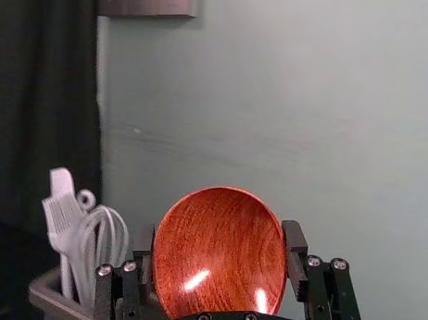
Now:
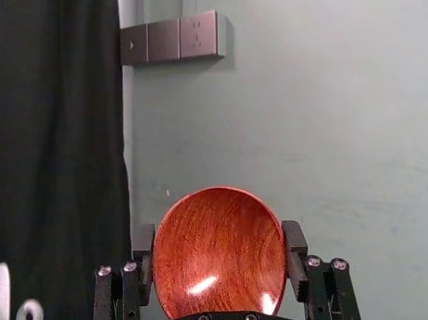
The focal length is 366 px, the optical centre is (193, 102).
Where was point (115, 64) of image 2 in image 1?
[92, 13]
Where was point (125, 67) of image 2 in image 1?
[102, 17]
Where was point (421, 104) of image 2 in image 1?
[348, 71]
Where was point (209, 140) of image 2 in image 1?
[177, 89]
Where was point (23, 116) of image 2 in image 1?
[8, 58]
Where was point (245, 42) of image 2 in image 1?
[215, 6]
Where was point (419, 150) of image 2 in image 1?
[342, 106]
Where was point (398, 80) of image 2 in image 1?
[334, 51]
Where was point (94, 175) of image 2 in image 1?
[71, 115]
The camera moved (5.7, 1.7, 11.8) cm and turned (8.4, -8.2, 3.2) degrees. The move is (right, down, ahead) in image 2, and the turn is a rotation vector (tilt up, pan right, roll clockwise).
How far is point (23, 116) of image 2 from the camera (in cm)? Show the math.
Match in image 1: (8, 58)
Lens distortion: small
Without the rotation = (8, 58) rotated by (-8.4, 8.2, -3.2) degrees = (70, 121)
Parallax in x = 70 - 23 = 47 px
Pixels from centre = 70 - 193 = -123 px
Depth = (focal length × move right - pixels from centre × move ahead) / parallax = (366 × 5.7 - (-123) × 11.8) / 47 = (2086.2 - (-1451.4)) / 47 = 3537.6 / 47 = 75.3 cm
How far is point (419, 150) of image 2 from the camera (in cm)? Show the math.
Match in image 1: (342, 106)
Lens distortion: small
Without the rotation = (342, 106) rotated by (-8.4, 8.2, -3.2) degrees = (411, 152)
Parallax in x = 411 - 419 = -8 px, too small to triangulate
Depth ≈ 55.1 cm
